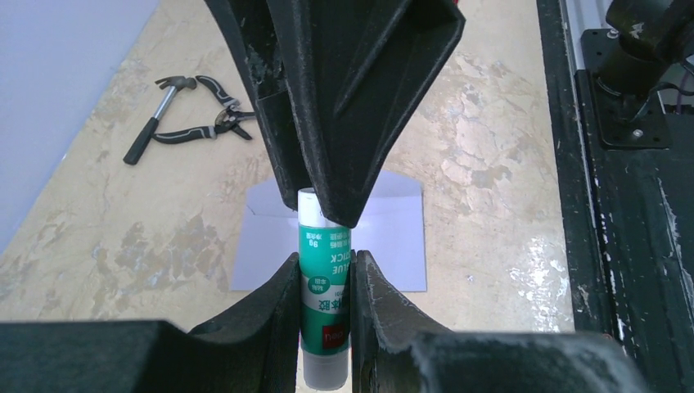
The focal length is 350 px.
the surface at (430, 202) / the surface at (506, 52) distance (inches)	11
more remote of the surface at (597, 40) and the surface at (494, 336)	surface at (597, 40)
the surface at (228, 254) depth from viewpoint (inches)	17
